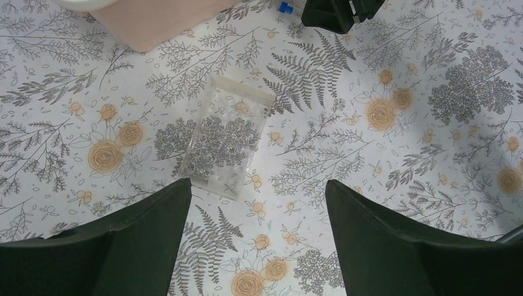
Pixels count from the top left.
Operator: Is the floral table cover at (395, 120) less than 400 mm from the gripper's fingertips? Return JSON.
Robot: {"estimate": true}
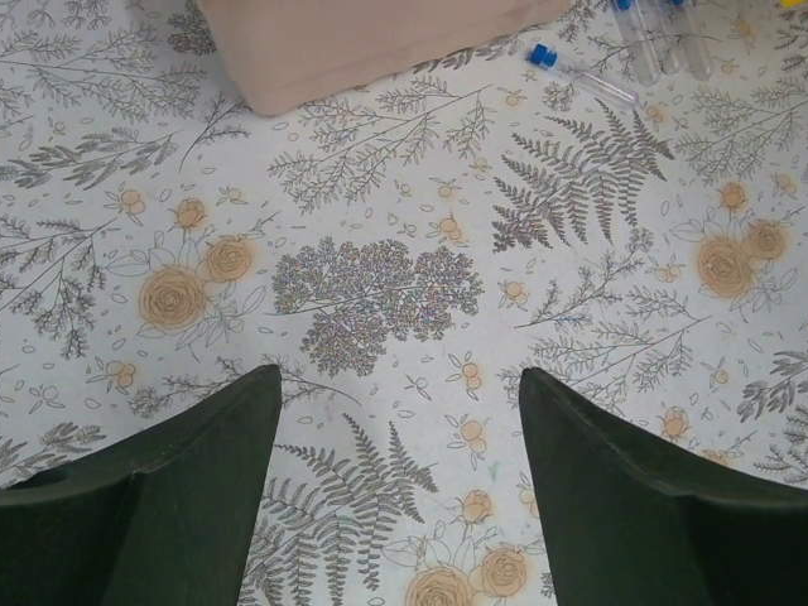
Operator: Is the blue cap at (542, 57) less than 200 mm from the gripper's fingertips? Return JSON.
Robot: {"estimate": false}
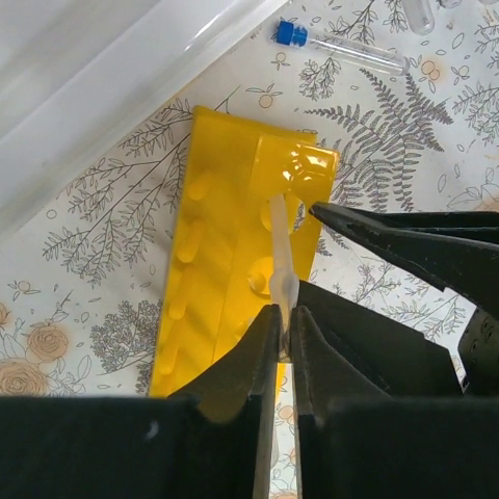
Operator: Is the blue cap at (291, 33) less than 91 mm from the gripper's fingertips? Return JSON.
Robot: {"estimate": false}
